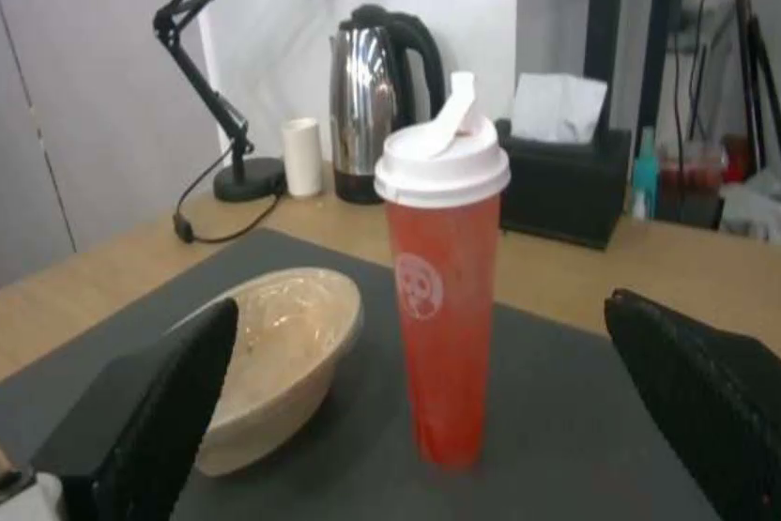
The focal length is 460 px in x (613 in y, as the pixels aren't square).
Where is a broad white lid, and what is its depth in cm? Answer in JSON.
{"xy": [446, 162], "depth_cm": 26.8}
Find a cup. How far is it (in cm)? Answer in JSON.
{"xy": [302, 153], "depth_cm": 79.9}
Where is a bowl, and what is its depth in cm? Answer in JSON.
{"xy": [298, 314], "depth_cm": 45.8}
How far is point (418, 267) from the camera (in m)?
0.292
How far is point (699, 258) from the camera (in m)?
0.561
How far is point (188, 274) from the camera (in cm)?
64.8
